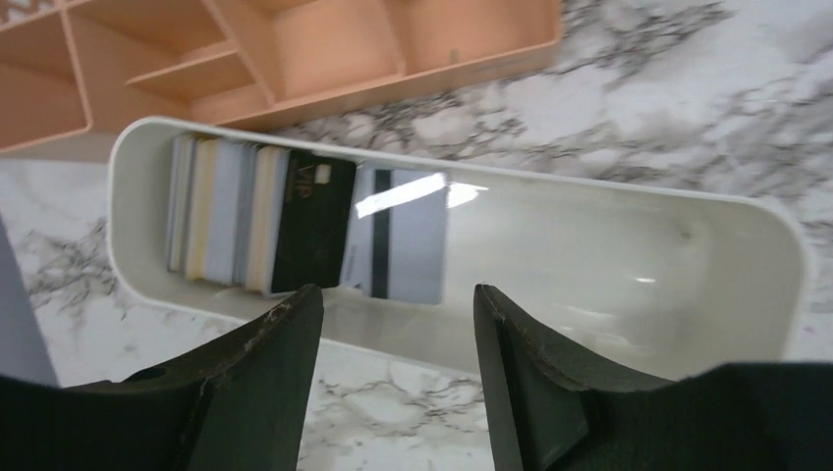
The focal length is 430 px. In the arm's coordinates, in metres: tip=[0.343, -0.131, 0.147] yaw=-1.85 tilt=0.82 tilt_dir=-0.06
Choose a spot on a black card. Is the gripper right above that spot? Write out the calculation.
Black card: pixel (316, 225)
Spot straight below the gripper: (452, 255)
Offset right in the picture: about -0.081 m
Offset up in the picture: about 0.020 m
Picture right, in the arm's axes = (cos(yaw), sin(yaw)) = (cos(-1.85), sin(-1.85)) = (-0.276, -0.961)
Picture up, in the arm's axes = (-sin(yaw), cos(yaw)) = (0.961, -0.276)
Move = offset right * picture right + offset up * picture up = -0.081 * (-0.276, -0.961) + 0.020 * (0.961, -0.276) = (0.042, 0.072) m
Goal = tip + move = (0.343, -0.131) + (0.042, 0.072) = (0.385, -0.059) m
Distance to move = sqrt(0.042^2 + 0.072^2) = 0.083 m
Lined up (within 0.02 m)? 0.083 >= 0.02, so no
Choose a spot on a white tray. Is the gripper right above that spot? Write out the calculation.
White tray: pixel (588, 212)
Spot straight below the gripper: (452, 255)
Offset right in the picture: about 0.083 m
Offset up in the picture: about 0.028 m
Picture right, in the arm's axes = (cos(yaw), sin(yaw)) = (cos(-1.85), sin(-1.85)) = (-0.276, -0.961)
Picture up, in the arm's axes = (-sin(yaw), cos(yaw)) = (0.961, -0.276)
Move = offset right * picture right + offset up * picture up = 0.083 * (-0.276, -0.961) + 0.028 * (0.961, -0.276) = (0.004, -0.087) m
Goal = tip + move = (0.343, -0.131) + (0.004, -0.087) = (0.347, -0.218) m
Distance to move = sqrt(0.004^2 + (-0.087)^2) = 0.087 m
Lined up (within 0.02 m)? 0.087 >= 0.02, so no
